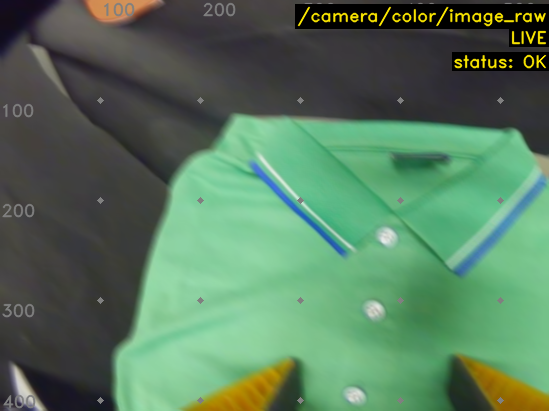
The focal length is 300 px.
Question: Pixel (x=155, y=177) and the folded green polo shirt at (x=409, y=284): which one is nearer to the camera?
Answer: the folded green polo shirt at (x=409, y=284)

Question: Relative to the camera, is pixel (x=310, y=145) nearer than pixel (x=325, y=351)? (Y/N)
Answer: N

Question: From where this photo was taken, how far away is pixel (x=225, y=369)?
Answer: 13.5 centimeters

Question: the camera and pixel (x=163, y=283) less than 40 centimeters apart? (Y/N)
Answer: Y

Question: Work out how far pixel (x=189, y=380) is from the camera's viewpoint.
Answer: 13.7 centimeters

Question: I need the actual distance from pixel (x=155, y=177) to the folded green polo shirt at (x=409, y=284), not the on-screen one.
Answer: 92.4 centimeters

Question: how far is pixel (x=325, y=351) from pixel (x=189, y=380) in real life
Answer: 8.4 centimeters

